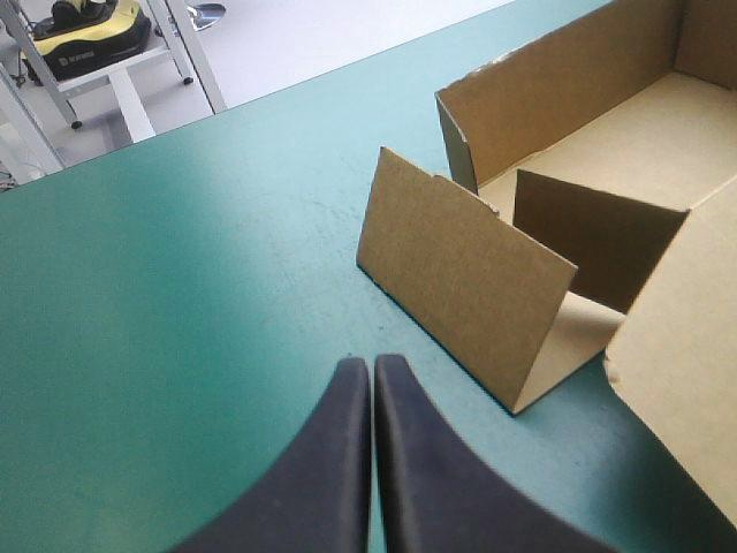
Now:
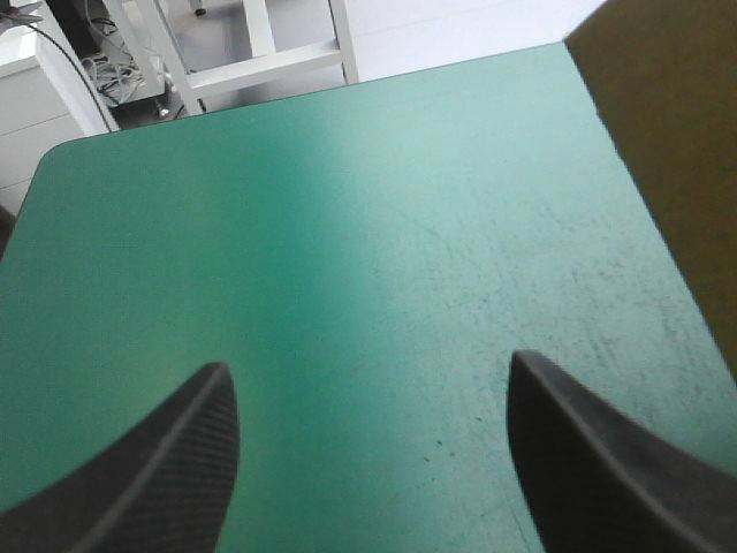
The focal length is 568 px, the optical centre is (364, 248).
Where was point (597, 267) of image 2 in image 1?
hidden
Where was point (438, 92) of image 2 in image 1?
[304, 102]
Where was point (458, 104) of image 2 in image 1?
[323, 107]
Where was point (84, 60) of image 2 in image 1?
out of view
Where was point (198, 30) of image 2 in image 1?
[78, 141]
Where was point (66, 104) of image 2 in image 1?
out of view
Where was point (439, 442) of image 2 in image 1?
[350, 355]
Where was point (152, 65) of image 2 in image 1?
[32, 178]
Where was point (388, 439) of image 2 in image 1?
[304, 365]
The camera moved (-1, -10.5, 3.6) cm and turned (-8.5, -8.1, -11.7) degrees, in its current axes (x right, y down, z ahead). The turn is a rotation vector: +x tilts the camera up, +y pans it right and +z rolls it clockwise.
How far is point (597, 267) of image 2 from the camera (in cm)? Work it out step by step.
Same point in image 1: hidden, so can't triangulate
Estimated depth ≈ 42.7 cm
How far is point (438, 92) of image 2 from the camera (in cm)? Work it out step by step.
Same point in image 1: (304, 102)
Lens distortion: small
Without the rotation = (304, 102) rotated by (8.5, 8.1, 11.7) degrees = (424, 7)
Shift in y = 7 - 92 = -85 px
Pixels from centre = 7 - 248 = -241 px
Depth = (focal length × move down - pixels from centre × move ahead) / shift = (568 × (-10.5) - (-241) × 3.6) / (-85) = (-5964 - (-867.6)) / (-85) = -5096.4 / (-85) = 60.0 cm
